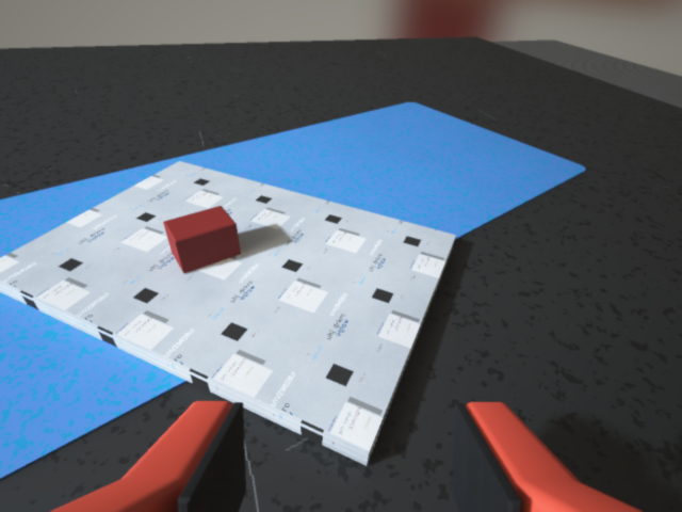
Estimate the camera's range to the book @ x=255, y=310.
[A] 0.21 m [B] 0.71 m [C] 0.11 m [D] 0.39 m
A
depth of the block @ x=203, y=238
[A] 0.37 m [B] 0.22 m [C] 0.13 m [D] 0.08 m
B
Which is closer to the camera if you compare pixel x=51, y=70 and pixel x=588, y=142?
[A] pixel x=51, y=70 [B] pixel x=588, y=142
B
distance camera pixel x=311, y=273
[A] 0.23 m [B] 0.12 m
A
Could you tell me how far apart the book @ x=255, y=310 and the block @ x=203, y=238 really are?
[A] 0.05 m [B] 0.08 m [C] 0.04 m
A
which one closer to camera, pixel x=181, y=222 or pixel x=656, y=452?
[A] pixel x=181, y=222 [B] pixel x=656, y=452
B
Tell me how far into the scene pixel x=375, y=116 sits, measured from the camera.
[A] 0.30 m [B] 0.48 m
B
What distance separates pixel x=593, y=190 from the camera?
[A] 0.07 m [B] 0.35 m [C] 0.16 m
B
